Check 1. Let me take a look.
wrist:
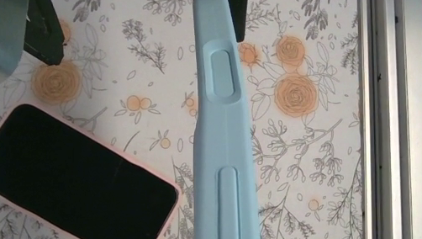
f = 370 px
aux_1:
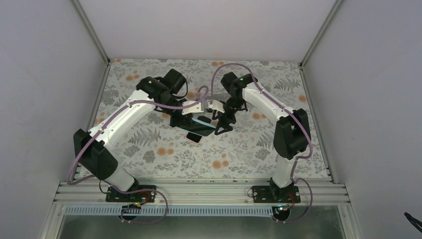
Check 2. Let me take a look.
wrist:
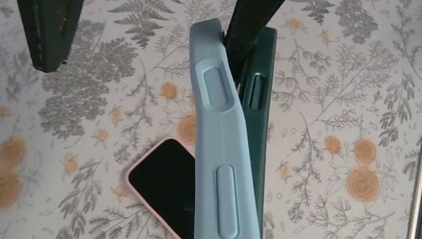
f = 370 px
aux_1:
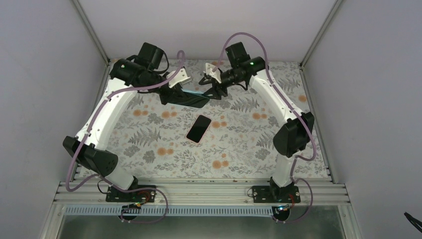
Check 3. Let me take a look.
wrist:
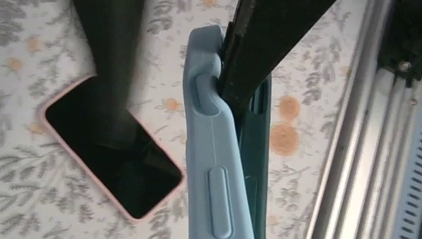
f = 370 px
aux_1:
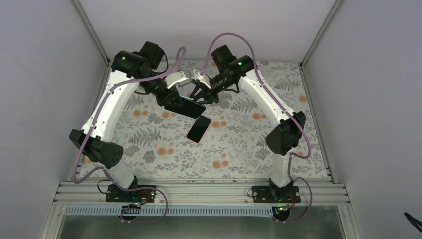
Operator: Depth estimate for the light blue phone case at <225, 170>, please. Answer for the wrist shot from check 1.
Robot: 7 centimetres
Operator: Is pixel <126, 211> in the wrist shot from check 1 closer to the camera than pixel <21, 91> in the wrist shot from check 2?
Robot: yes
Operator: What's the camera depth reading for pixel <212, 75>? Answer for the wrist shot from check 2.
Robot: 10 centimetres
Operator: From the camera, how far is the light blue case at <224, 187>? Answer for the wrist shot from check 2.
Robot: 7 centimetres
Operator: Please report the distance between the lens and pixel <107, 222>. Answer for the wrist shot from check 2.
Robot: 38 centimetres
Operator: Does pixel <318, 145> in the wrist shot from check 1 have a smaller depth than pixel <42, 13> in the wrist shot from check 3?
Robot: yes
